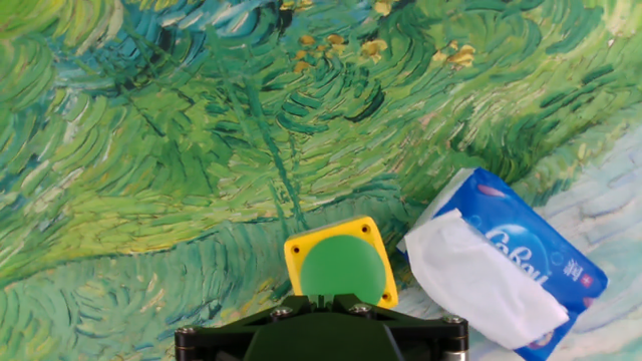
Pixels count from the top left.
In camera coordinates, point (11,45) has a depth of 393 millimetres.
The camera is separated from point (370,147) by 396 millimetres.
In the real scene, point (540,72) and point (171,192) are separated by 339 millimetres, point to point.
Taking depth into account, point (11,45) and point (490,342) are 486 millimetres apart.
